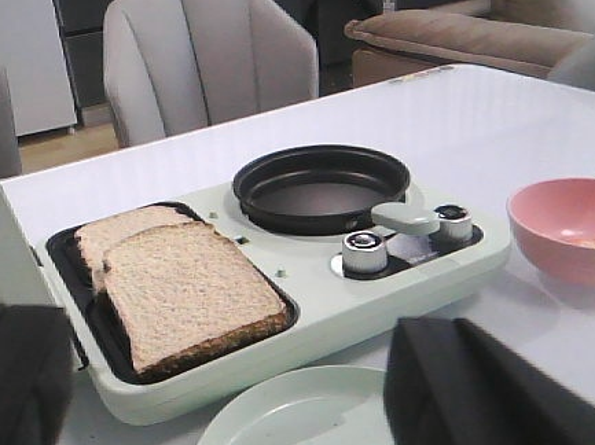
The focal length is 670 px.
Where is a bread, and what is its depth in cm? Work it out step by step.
Position in the image: (190, 297)
Edges: (118, 318), (251, 266)
Span in the image = √((251 - 118)² + (318 - 266)²) = 143 px
Real span ≈ 10.3 cm
Distance = focal length × real span / span in the image = 670 × 10.3 / 143 = 48.3 cm
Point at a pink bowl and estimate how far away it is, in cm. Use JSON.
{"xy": [590, 231], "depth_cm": 61.1}
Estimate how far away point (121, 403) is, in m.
0.42
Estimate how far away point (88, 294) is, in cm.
52.4
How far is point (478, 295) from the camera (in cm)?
57.0
